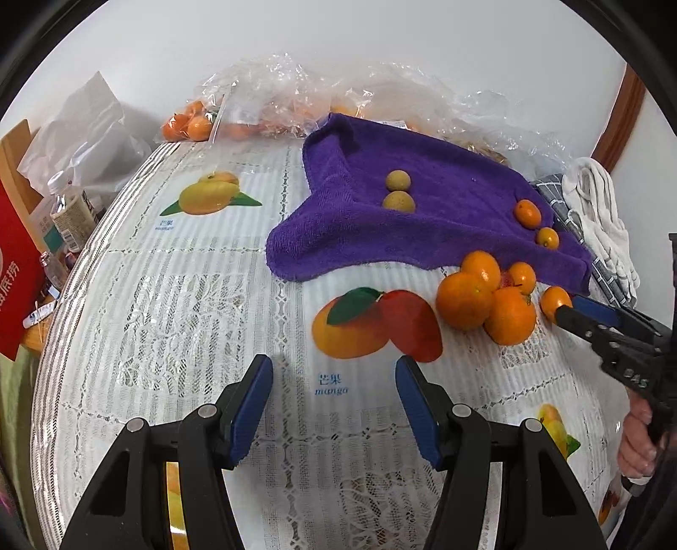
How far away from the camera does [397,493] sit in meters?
0.098

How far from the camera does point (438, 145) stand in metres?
0.301

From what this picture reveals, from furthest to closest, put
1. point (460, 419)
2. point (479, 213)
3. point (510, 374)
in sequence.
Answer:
1. point (479, 213)
2. point (510, 374)
3. point (460, 419)

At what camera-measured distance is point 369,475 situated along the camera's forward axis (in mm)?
103

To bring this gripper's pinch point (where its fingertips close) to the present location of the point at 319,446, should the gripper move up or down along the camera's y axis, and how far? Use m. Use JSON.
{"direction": "down", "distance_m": 0.038}

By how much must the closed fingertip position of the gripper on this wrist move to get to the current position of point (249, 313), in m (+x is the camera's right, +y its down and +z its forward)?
(-0.048, -0.023, 0.013)

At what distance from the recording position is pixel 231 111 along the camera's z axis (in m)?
0.237

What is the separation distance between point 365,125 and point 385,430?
324 millimetres

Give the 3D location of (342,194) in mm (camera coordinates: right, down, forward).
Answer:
(5, -64, 160)

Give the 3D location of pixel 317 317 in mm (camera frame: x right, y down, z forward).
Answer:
(-10, 14, 150)

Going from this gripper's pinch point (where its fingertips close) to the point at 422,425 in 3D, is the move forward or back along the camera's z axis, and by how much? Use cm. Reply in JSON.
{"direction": "back", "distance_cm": 5.4}

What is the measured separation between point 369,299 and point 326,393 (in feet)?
0.215

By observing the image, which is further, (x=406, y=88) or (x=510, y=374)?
(x=406, y=88)

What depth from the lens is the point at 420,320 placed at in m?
0.162

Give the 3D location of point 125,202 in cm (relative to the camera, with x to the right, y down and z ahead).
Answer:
(-20.2, -8.9, 18.1)

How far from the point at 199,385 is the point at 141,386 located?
0.036 meters

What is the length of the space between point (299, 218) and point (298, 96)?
224 millimetres

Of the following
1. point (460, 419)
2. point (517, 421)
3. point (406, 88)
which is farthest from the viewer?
point (406, 88)

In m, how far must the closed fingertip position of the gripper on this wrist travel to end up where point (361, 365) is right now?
0.017

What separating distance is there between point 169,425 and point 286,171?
0.237 meters

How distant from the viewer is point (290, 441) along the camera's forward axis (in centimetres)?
10.8

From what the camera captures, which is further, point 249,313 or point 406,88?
point 406,88

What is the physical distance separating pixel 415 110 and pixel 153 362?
42.6 cm

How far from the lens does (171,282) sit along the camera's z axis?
145 millimetres

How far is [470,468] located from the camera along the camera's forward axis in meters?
0.049

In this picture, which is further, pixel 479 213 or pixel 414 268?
pixel 479 213

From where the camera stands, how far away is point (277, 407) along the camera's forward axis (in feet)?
0.384
